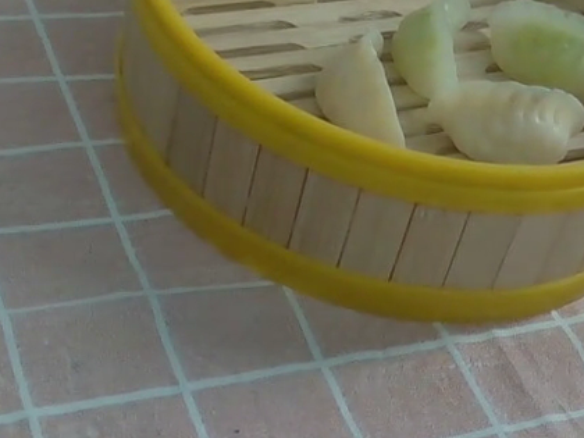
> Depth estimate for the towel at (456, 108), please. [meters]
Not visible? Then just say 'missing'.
missing
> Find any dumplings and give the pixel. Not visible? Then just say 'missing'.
(508, 121)
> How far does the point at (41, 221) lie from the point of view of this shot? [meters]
0.439
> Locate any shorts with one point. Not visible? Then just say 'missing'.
missing
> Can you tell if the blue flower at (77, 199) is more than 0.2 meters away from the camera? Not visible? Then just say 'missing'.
missing
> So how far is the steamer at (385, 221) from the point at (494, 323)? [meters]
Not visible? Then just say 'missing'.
0.077
